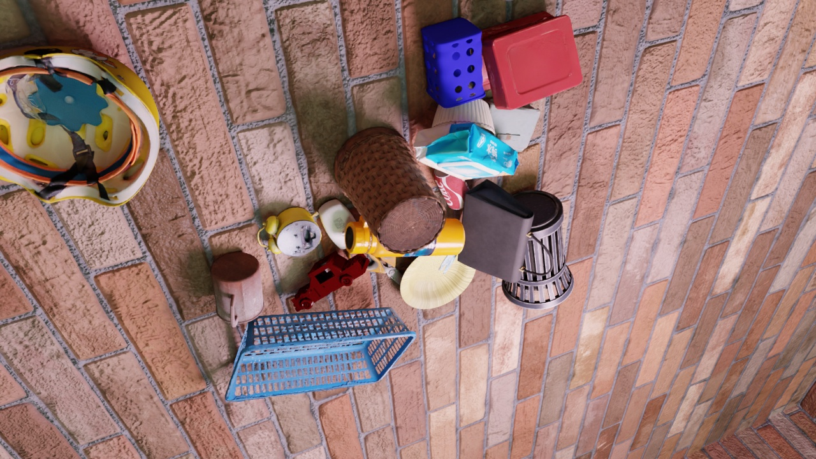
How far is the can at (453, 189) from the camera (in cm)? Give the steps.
Edge pixels: (434, 175), (469, 189)
Physical span parallel to the image plane ≈ 7.4 cm
Span in pixels = √((469 - 434)² + (189 - 175)²) = 38 px
Focal length ≈ 580 px
Depth = focal length × physical span / span in pixels = 580 × 7.4 / 38 = 112.9 cm
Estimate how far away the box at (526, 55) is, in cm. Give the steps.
Edge pixels: (486, 71), (576, 48)
Physical span parallel to the image plane ≈ 16.0 cm
Span in pixels = √((576 - 486)² + (71 - 48)²) = 93 px
Depth = focal length × physical span / span in pixels = 580 × 16.0 / 93 = 99.8 cm
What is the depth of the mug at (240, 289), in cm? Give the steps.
Edge pixels: (232, 252), (243, 324)
Physical span parallel to the image plane ≈ 13.4 cm
Span in pixels = √((243 - 232)² + (324 - 252)²) = 73 px
Depth = focal length × physical span / span in pixels = 580 × 13.4 / 73 = 106.5 cm
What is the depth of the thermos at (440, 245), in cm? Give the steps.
Edge pixels: (344, 236), (465, 239)
Physical span parallel to the image plane ≈ 23.5 cm
Span in pixels = √((465 - 344)² + (239 - 236)²) = 121 px
Depth = focal length × physical span / span in pixels = 580 × 23.5 / 121 = 112.6 cm
